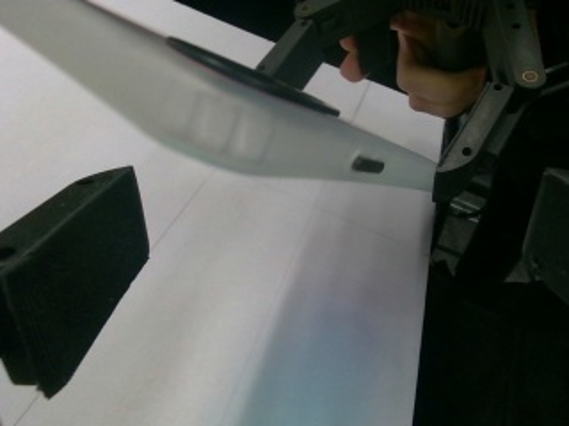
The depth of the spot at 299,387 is 0.235 m.
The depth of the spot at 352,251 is 0.315 m.
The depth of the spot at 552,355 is 0.290 m.
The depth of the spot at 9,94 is 0.346 m.
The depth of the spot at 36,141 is 0.319 m.
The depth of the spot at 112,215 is 0.078 m.
